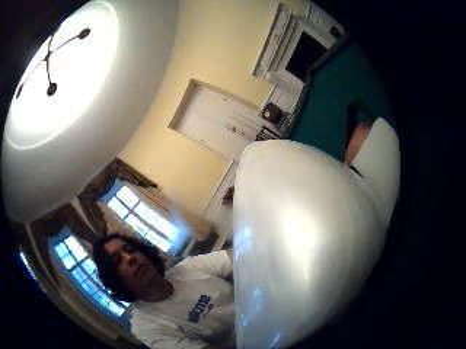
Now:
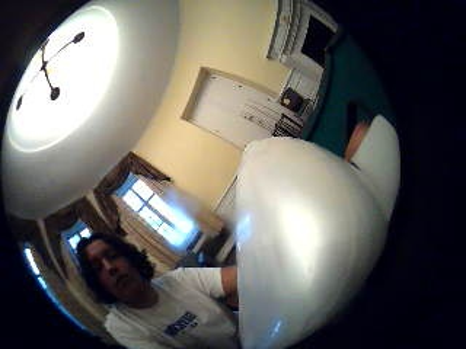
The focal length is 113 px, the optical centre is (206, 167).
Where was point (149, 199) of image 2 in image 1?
[134, 207]
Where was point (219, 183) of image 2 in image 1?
[204, 190]
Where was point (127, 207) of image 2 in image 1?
[113, 214]
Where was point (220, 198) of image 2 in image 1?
[206, 206]
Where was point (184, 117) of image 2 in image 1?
[171, 125]
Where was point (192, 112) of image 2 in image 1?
[179, 122]
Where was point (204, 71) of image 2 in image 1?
[193, 83]
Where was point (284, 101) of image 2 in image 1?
[265, 114]
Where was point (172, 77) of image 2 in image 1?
[162, 86]
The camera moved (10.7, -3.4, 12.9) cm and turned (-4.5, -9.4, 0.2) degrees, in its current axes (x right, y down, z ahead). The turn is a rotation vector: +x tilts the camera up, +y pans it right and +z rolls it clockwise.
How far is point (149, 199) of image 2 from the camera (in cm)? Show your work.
Match in image 1: (134, 207)
Lens distortion: too large to triangulate
Depth ≈ 293.3 cm
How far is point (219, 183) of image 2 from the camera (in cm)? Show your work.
Match in image 1: (204, 190)
Lens distortion: small
Without the rotation = (204, 190) rotated by (4.5, 9.4, -0.2) degrees = (223, 181)
Shift in x = 223 − 219 = 4 px, too small to triangulate
Depth ≈ 247.9 cm
